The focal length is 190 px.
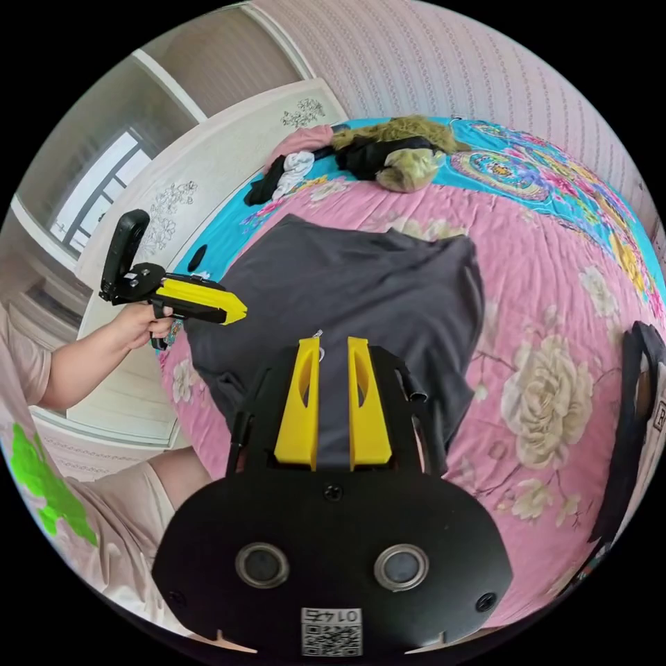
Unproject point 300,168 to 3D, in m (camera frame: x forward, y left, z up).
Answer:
(0.594, 0.120, 0.685)

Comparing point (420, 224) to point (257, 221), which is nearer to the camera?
point (420, 224)

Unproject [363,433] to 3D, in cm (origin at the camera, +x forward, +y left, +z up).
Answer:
(6.5, -1.2, -3.4)

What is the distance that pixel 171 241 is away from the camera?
2.130ft

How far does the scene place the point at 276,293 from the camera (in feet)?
1.21

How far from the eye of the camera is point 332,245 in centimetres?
35.7

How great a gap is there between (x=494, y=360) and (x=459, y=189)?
401mm

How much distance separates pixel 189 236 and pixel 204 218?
11.3 centimetres

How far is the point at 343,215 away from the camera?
1.324ft

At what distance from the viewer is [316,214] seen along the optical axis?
447 millimetres

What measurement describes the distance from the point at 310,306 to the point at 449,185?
45.2cm

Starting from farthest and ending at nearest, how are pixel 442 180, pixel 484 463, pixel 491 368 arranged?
pixel 442 180
pixel 491 368
pixel 484 463

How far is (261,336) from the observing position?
33.9 centimetres

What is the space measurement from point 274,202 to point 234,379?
65.4cm

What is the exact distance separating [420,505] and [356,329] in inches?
9.91

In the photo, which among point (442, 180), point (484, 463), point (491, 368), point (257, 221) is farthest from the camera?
point (257, 221)

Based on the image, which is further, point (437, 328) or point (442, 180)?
point (442, 180)

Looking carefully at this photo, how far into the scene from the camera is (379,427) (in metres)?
0.07

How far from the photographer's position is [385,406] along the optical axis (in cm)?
7.4

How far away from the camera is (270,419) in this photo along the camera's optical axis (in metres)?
0.07

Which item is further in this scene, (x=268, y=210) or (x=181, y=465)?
(x=268, y=210)

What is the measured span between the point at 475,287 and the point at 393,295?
0.13 m

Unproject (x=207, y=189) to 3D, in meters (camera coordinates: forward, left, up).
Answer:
(0.654, 0.585, 0.718)
